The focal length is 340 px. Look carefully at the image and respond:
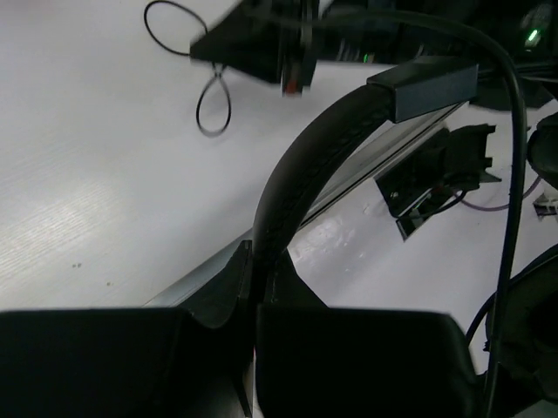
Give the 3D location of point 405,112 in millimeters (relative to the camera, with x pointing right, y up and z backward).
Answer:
(37, 29, -100)

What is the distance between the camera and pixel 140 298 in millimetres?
413

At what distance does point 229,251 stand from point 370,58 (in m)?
0.30

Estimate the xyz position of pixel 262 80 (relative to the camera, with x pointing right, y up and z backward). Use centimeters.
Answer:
(-1.4, 11.4, -29.6)

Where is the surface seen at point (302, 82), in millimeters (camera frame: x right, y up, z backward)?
(19, 104, -273)

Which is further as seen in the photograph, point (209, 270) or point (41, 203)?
point (209, 270)

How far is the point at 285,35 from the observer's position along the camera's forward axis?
0.807 feet

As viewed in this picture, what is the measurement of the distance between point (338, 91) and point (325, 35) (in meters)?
0.32

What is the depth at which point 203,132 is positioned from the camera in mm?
450

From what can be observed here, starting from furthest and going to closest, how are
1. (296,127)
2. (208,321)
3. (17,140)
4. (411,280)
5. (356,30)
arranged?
(411,280)
(296,127)
(17,140)
(356,30)
(208,321)

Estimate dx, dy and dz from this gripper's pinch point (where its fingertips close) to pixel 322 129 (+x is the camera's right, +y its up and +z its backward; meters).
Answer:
(0.019, 0.041, 0.047)

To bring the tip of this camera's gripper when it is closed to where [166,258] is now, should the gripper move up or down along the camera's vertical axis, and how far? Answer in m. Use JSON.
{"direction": "down", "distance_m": 0.041}

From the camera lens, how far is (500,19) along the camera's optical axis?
8.40 inches

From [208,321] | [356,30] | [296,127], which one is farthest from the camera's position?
[296,127]

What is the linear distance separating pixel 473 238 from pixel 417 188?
0.18 m

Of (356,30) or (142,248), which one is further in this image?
(142,248)

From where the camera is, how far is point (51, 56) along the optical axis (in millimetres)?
382

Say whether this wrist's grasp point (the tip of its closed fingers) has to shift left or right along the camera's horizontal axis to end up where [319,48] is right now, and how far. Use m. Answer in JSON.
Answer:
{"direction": "right", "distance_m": 0.035}

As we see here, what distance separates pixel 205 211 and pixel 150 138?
0.369ft

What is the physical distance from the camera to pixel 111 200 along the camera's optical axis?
40.3 cm

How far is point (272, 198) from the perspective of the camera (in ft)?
0.35

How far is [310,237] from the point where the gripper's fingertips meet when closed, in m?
0.36

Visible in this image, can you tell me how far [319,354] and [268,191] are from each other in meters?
0.08

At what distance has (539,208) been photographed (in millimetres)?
737

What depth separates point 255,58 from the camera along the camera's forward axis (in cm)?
28.1

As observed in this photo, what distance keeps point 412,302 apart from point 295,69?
47.2 cm

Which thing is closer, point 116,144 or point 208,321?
point 208,321
